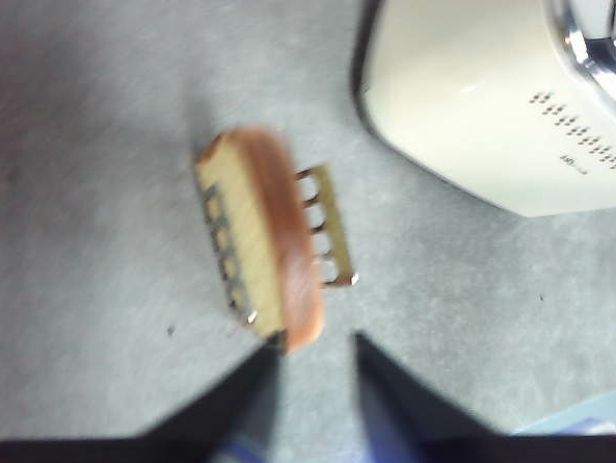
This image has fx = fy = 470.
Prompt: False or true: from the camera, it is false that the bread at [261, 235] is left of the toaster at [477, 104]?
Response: false

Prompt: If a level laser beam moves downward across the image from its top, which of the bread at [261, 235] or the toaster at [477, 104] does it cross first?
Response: the toaster

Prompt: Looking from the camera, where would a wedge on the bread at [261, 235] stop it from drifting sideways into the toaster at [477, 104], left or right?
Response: right

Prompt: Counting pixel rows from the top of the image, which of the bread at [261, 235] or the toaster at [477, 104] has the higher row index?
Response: the bread

